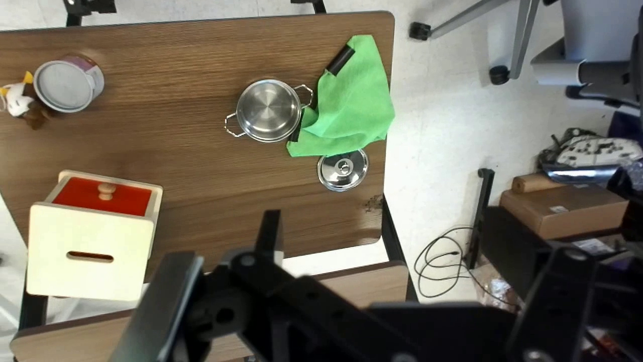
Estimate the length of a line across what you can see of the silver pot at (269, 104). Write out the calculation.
Physical span ≈ 10.0 cm
Opposite edges: (263, 141), (274, 79)
Span in the image = √((274 − 263)² + (141 − 79)²) = 63 px
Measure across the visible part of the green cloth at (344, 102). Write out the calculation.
Physical span ≈ 13.4 cm
Opposite edges: (317, 88), (389, 125)
Span in the image = √((389 − 317)² + (125 − 88)²) = 81 px
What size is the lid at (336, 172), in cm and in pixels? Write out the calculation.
Physical span ≈ 9.4 cm
Opposite edges: (318, 176), (368, 166)
Span in the image = √((368 − 318)² + (176 − 166)²) = 51 px
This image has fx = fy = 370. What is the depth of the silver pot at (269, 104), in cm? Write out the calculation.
Depth = focal length × physical span ÷ span in the image = 370 × 10.0 ÷ 63 = 58.7 cm
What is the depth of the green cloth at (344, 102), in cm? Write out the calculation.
Depth = focal length × physical span ÷ span in the image = 370 × 13.4 ÷ 81 = 61.2 cm
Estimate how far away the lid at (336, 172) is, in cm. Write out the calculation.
Depth = focal length × physical span ÷ span in the image = 370 × 9.4 ÷ 51 = 68.2 cm
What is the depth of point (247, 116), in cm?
58.7
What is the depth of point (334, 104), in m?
0.58
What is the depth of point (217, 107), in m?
0.58
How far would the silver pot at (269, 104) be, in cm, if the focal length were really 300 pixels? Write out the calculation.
Depth = focal length × physical span ÷ span in the image = 300 × 10.0 ÷ 63 = 47.6 cm
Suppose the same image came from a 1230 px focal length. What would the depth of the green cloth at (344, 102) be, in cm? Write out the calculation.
Depth = focal length × physical span ÷ span in the image = 1230 × 13.4 ÷ 81 = 203.5 cm
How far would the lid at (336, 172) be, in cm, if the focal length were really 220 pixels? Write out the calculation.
Depth = focal length × physical span ÷ span in the image = 220 × 9.4 ÷ 51 = 40.5 cm
